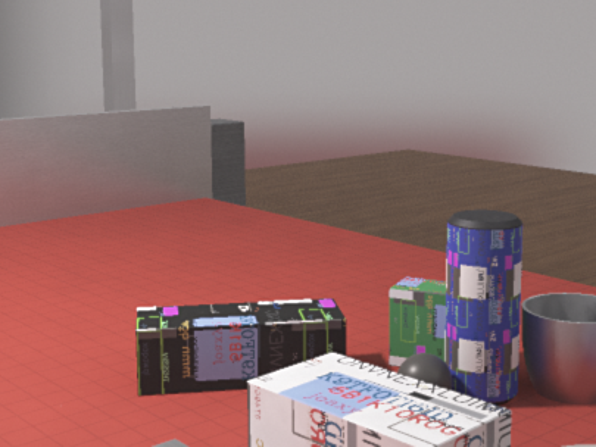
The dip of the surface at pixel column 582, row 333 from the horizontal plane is 89°.
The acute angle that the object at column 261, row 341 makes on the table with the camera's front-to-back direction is 82°.
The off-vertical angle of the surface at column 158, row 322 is 89°.
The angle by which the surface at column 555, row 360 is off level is 83°.
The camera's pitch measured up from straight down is 78°.
